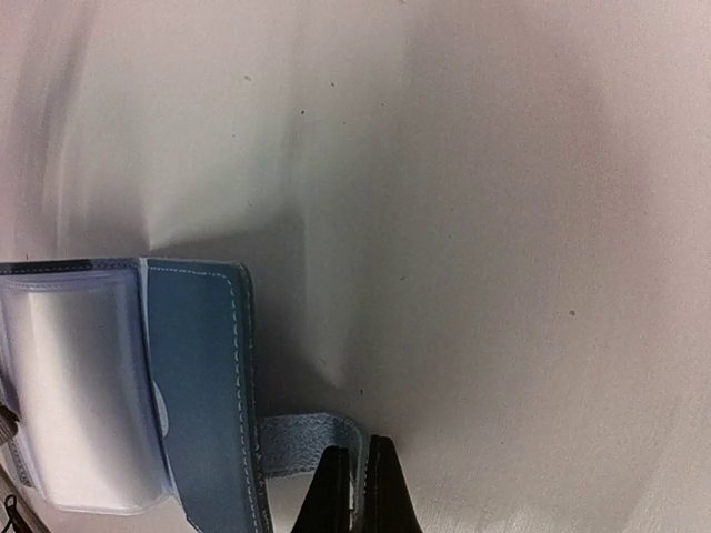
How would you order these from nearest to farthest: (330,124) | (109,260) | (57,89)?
(330,124), (109,260), (57,89)

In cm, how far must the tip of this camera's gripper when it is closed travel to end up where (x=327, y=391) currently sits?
2.0

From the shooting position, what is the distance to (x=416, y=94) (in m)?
0.084

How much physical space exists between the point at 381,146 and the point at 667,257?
0.072 meters

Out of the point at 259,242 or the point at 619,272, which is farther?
the point at 259,242

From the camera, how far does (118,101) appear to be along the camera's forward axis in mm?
132

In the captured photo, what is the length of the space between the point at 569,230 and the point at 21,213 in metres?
0.290

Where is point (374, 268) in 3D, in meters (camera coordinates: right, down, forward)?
(0.007, 0.000, 0.092)

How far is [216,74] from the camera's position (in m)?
0.108

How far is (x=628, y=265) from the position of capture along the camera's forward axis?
0.068 m

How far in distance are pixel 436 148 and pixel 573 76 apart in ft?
0.124

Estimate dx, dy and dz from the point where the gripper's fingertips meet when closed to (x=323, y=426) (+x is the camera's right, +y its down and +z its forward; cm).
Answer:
(-0.6, -0.7, 0.8)

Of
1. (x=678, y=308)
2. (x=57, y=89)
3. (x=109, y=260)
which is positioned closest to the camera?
(x=678, y=308)

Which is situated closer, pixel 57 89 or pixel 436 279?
pixel 436 279

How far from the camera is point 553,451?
0.077 meters

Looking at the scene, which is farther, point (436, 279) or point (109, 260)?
point (109, 260)

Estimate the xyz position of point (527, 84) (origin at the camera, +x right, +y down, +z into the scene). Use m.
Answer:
(0.041, -0.041, 0.073)

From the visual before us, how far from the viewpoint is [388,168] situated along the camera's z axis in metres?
0.089

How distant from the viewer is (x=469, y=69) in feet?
0.257

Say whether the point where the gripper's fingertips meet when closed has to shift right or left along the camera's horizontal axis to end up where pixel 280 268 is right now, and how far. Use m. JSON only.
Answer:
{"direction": "left", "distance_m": 0.018}

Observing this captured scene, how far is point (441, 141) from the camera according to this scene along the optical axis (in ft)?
0.272

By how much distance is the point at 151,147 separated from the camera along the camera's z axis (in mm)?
123

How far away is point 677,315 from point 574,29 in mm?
70

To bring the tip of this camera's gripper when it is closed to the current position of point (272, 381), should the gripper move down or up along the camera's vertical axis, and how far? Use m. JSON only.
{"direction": "up", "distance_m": 0.018}

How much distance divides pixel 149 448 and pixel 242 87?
125 millimetres

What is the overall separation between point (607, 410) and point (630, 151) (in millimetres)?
59

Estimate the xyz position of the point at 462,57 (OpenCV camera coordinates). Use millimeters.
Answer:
(27, -50, 78)
